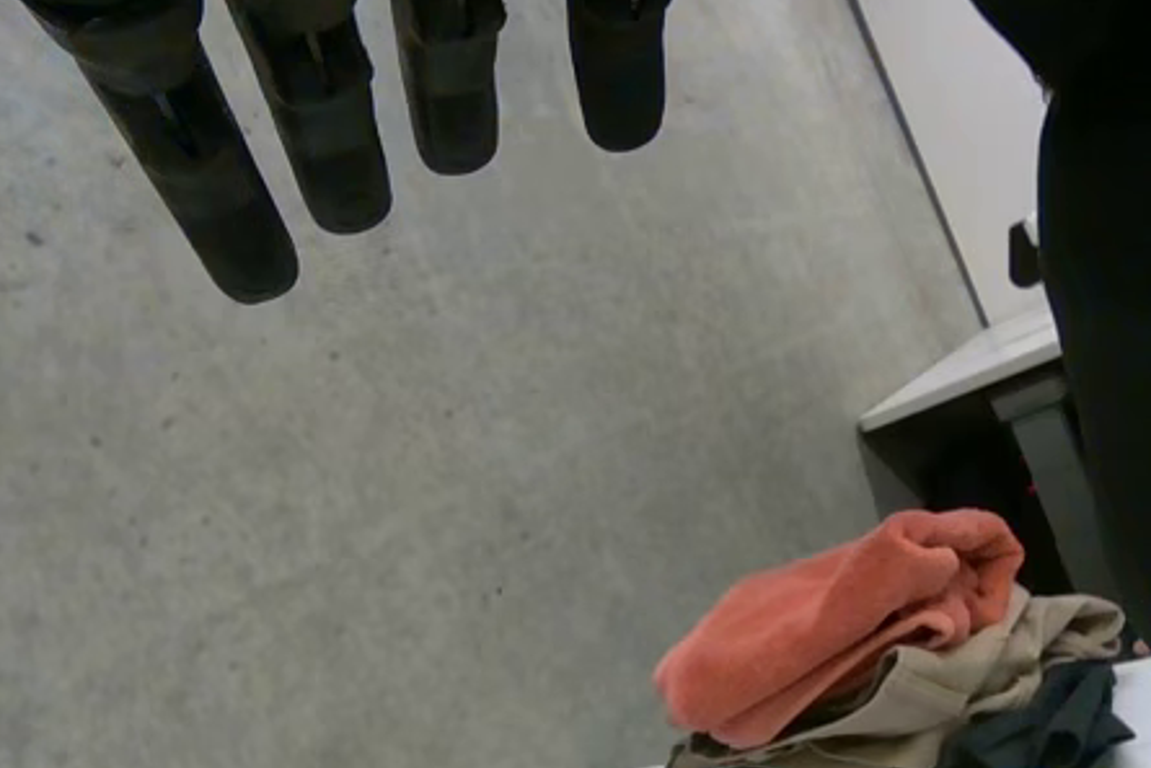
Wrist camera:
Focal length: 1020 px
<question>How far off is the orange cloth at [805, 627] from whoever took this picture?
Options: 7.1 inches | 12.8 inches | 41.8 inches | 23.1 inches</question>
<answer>23.1 inches</answer>
